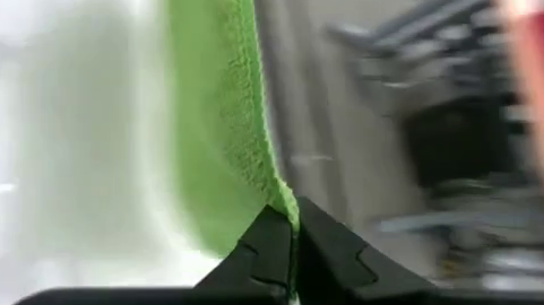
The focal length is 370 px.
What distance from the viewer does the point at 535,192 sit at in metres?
2.17

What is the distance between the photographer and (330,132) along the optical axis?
2018 mm

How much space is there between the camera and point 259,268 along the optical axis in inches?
2.51

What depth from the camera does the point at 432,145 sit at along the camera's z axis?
242.6cm

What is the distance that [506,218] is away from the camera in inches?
84.85

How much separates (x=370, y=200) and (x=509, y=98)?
1024mm

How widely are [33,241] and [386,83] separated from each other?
2.43m

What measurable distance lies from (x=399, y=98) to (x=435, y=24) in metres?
0.51

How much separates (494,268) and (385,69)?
1489 mm

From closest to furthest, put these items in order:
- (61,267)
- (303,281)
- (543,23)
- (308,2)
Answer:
(303,281) < (61,267) < (543,23) < (308,2)

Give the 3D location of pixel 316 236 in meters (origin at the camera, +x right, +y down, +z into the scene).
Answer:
(0.009, 0.018, 0.079)

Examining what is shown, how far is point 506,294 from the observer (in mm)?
36

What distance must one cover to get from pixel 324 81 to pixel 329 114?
0.19 meters

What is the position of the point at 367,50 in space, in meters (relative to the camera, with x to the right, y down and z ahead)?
(0.618, -0.670, 2.408)

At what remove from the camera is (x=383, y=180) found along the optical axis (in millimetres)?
2238

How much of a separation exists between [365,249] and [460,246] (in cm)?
278.0

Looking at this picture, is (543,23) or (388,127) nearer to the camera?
(543,23)

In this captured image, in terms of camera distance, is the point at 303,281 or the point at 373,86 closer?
the point at 303,281

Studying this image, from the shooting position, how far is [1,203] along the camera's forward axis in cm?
30.2

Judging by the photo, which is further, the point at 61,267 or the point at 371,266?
the point at 61,267

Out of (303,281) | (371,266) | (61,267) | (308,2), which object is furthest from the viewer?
(308,2)

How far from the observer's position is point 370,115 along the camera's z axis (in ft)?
7.49

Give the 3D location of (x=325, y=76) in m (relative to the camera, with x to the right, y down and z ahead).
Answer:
(0.297, -0.431, 2.073)
